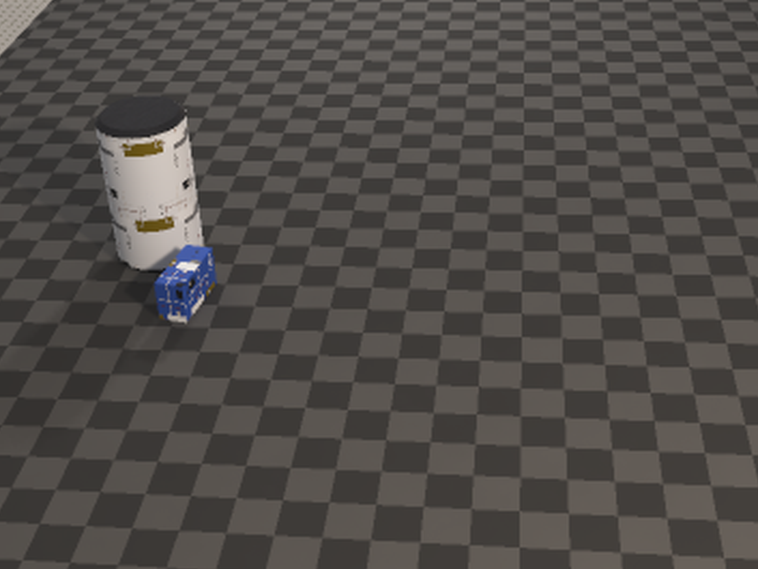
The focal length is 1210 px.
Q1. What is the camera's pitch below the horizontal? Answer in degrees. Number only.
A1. 34

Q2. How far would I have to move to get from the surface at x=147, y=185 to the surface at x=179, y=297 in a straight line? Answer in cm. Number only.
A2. 8.9

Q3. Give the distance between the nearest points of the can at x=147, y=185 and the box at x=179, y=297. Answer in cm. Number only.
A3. 1.7

